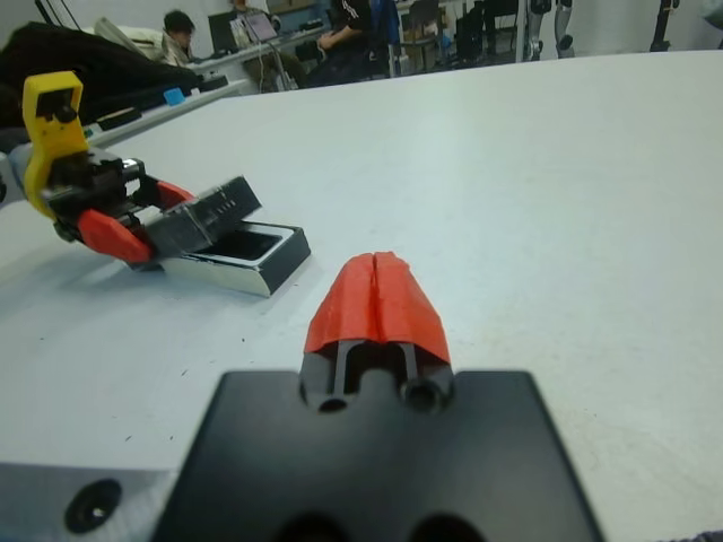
- Give the 3D distance separating pixel [308, 229] and pixel [551, 264]. I need it in millimetres. Leave out the unit.
= 174
- How far back from the lens is pixel [707, 139], in millimetres? Leave out the unit.
= 265
- Identify whichever of pixel [399, 167] and pixel [551, 264] lies farther from the camera.
= pixel [399, 167]
- Give the depth of pixel [197, 182] relative to the camera. I need it in millimetres. Leave out the unit.
= 418
